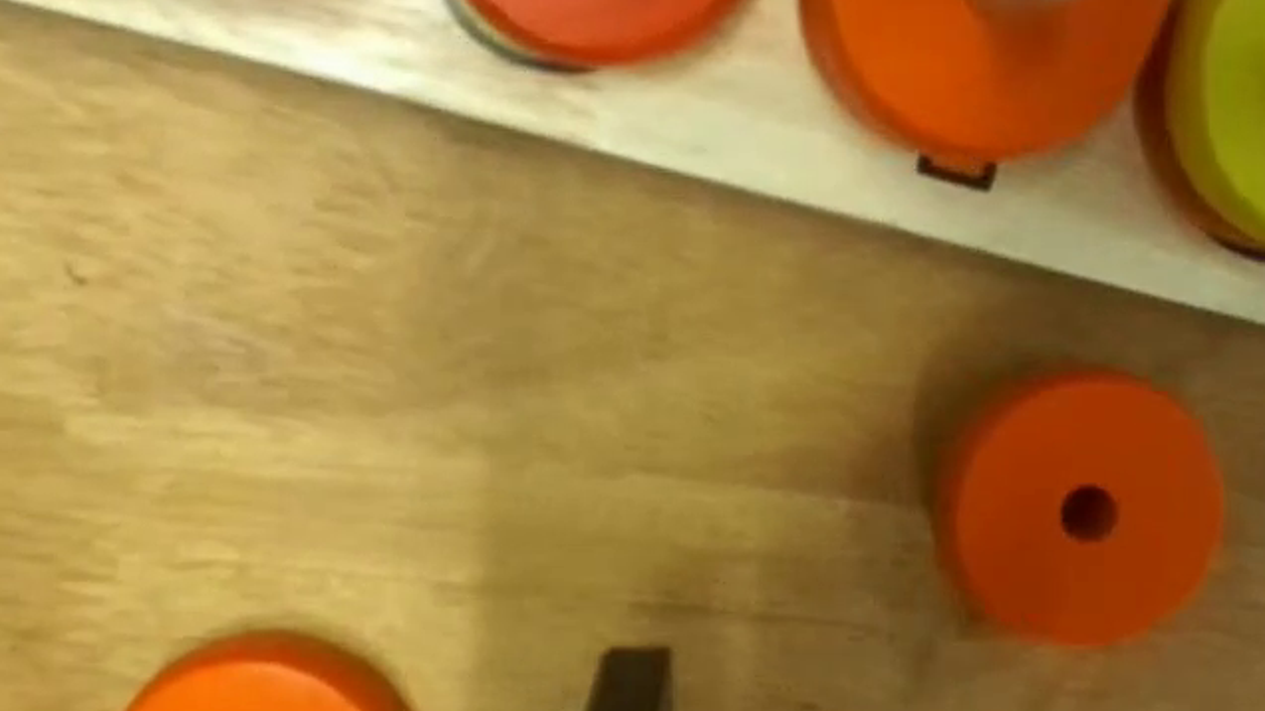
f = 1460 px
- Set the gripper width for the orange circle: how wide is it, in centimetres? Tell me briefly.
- The orange circle: about 3.8 cm.
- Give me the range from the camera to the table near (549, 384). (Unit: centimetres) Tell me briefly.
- The depth is 18.5 cm.
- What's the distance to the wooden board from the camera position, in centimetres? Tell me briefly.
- I'd say 16.8 cm.
